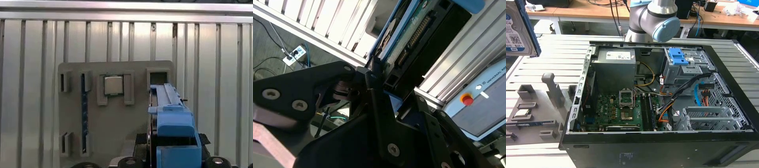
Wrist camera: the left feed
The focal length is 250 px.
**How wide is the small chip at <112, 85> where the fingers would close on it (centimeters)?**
3.1 centimeters.

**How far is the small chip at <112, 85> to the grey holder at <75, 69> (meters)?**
0.074 meters.

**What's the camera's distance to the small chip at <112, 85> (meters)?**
0.432 meters.

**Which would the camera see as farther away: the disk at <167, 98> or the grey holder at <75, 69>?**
The grey holder.

